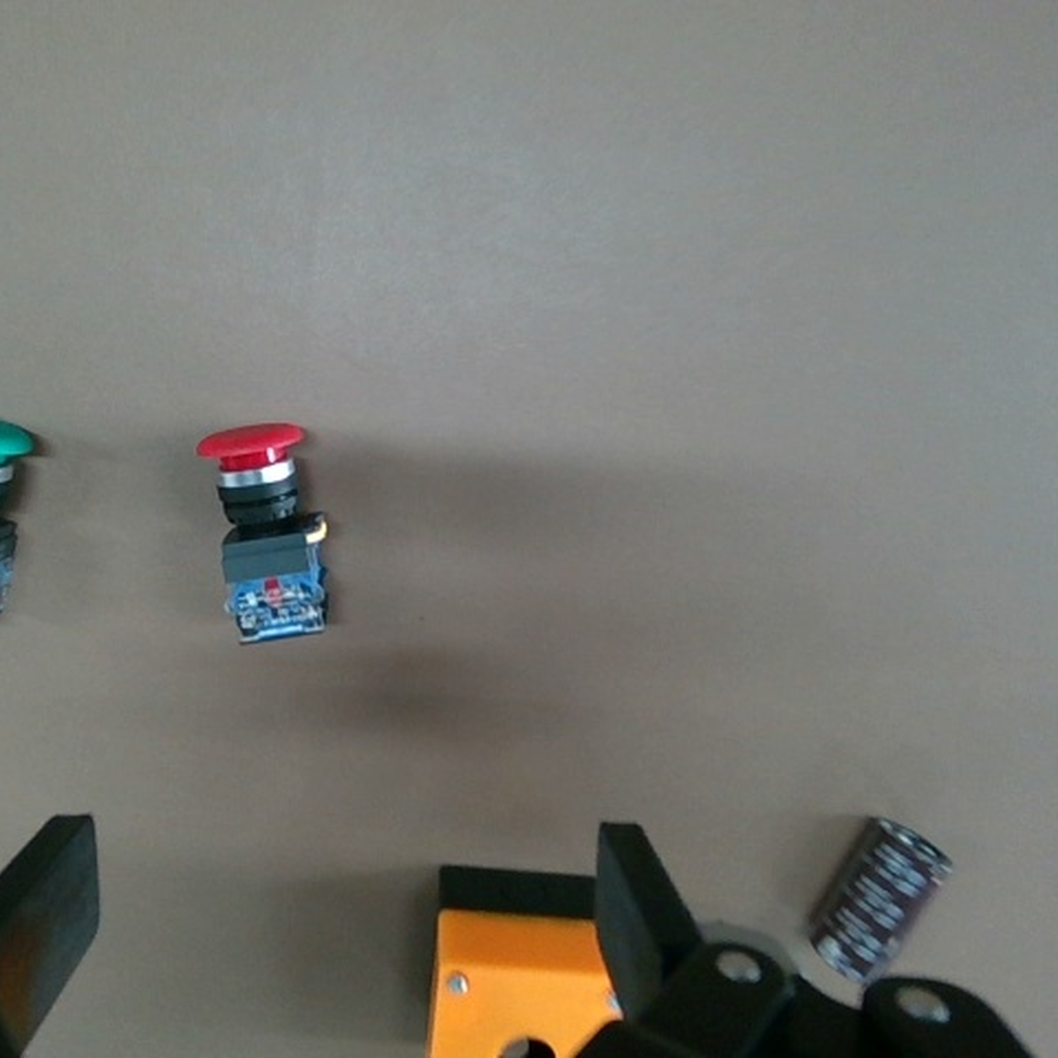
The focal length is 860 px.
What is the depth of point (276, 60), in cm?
30.2
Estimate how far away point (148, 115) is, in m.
0.307
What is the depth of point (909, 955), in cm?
37.8
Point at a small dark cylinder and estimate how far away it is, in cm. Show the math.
Pixel: (873, 898)
Edge pixels: (829, 967), (917, 834)
Span in the image = √((917 - 829)² + (967 - 834)²) = 159 px
Actual span ≈ 6.6 cm
Depth = focal length × actual span / span in the image = 860 × 6.6 / 159 = 35.7 cm
